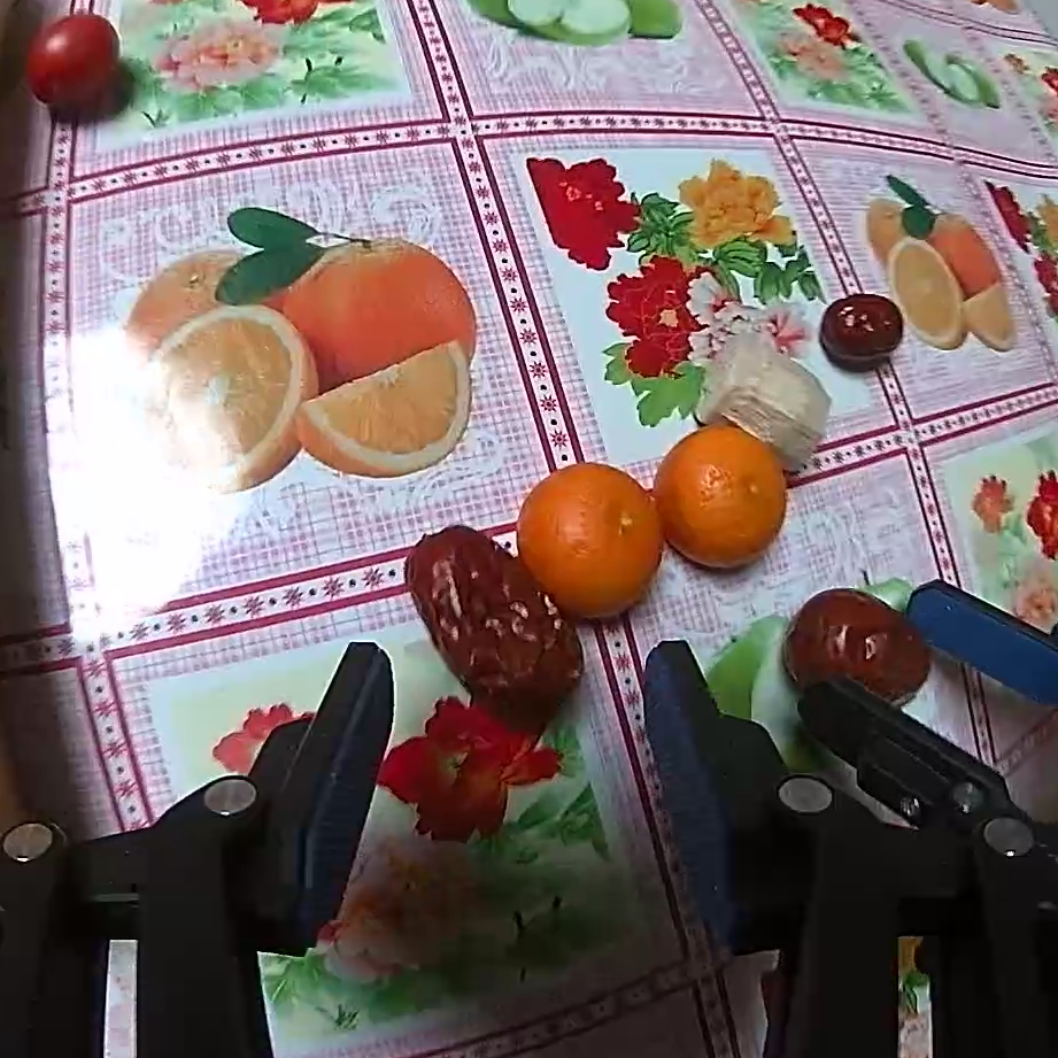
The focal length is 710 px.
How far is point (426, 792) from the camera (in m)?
0.150
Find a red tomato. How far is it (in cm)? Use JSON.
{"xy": [76, 49], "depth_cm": 14.7}
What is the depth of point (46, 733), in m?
0.130
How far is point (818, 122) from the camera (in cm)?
24.3
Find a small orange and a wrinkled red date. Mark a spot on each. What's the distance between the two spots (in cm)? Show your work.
Small orange: at (586, 520), depth ~ 14.8 cm
Wrinkled red date: at (503, 635), depth ~ 13.9 cm
Difference across the image ~ 2.8 cm
Depth difference = 14.8 - 13.9 = 0.9 cm
Straight-line distance = sqrt(difference across the image**2 + depth difference**2) = sqrt(2.8**2 + 0.9**2) = 2.9 cm
